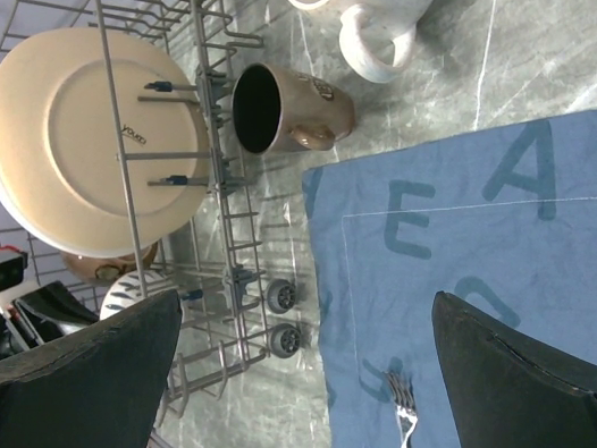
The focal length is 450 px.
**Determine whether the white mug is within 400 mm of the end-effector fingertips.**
Yes.

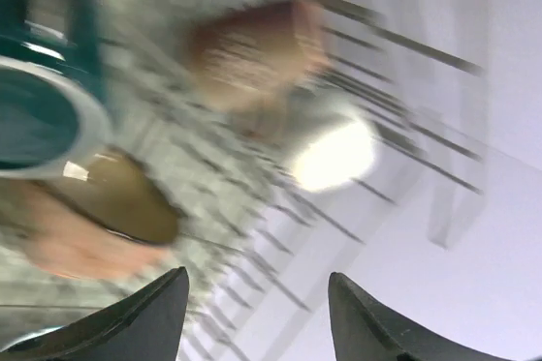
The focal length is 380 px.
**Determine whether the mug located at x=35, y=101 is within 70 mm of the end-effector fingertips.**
No.

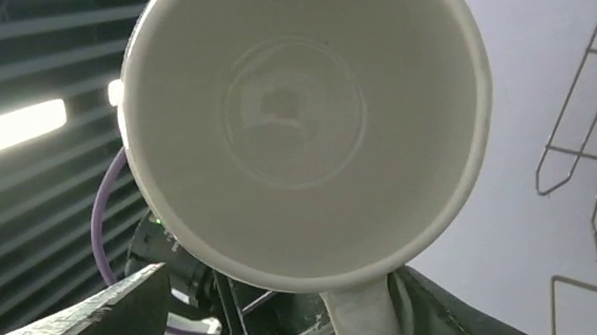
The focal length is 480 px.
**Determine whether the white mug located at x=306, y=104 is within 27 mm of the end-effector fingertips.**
No.

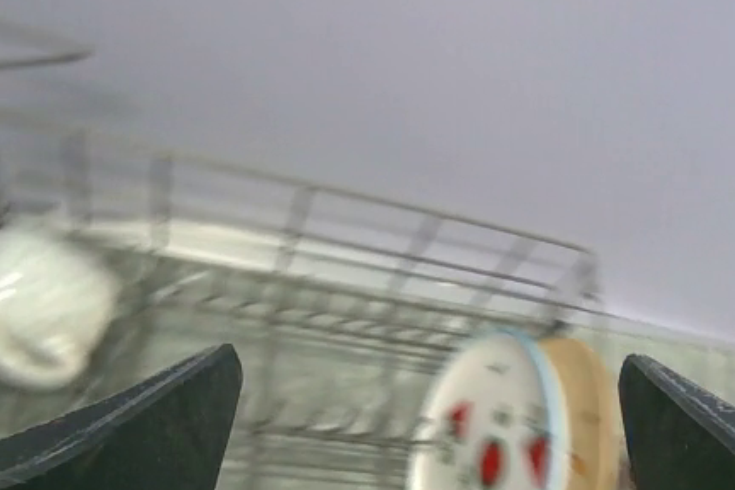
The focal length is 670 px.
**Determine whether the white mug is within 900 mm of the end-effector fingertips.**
Yes.

